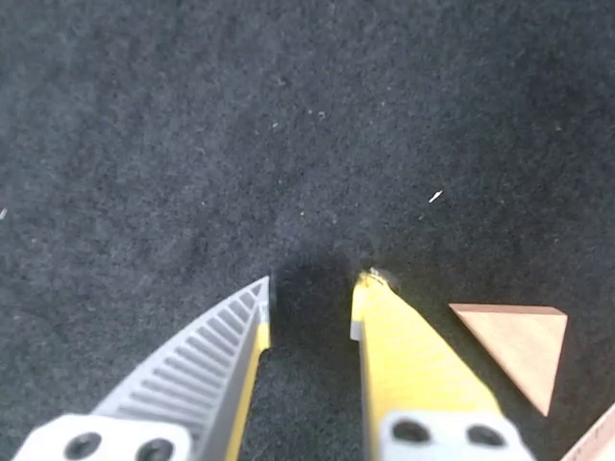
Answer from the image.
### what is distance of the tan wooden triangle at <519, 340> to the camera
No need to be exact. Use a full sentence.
Seen from the camera, the tan wooden triangle at <519, 340> lies at a depth of 13 cm.

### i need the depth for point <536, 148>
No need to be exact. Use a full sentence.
The range from the camera to point <536, 148> is 12 cm.

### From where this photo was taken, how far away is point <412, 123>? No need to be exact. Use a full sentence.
In this image, the depth of point <412, 123> is roughly 12 cm.

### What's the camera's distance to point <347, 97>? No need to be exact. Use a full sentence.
Point <347, 97> lies at roughly 12 cm from the camera.

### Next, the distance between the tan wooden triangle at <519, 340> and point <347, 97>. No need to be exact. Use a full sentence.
The straight-line distance between the tan wooden triangle at <519, 340> and point <347, 97> is 9 cm.

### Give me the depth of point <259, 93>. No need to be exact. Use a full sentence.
In this image, the depth of point <259, 93> is roughly 12 cm.

